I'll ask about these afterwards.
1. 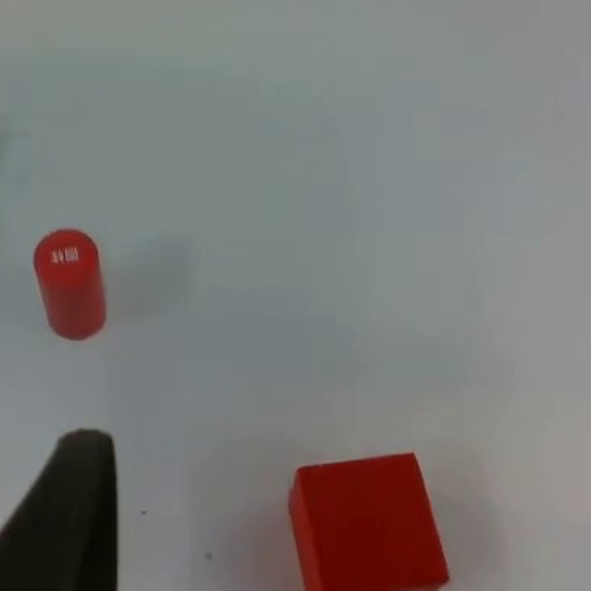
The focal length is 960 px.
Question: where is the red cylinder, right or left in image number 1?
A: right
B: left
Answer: B

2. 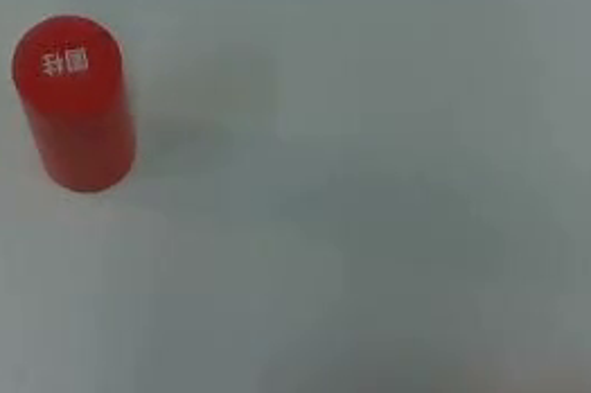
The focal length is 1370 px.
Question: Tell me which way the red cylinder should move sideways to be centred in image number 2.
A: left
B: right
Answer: B

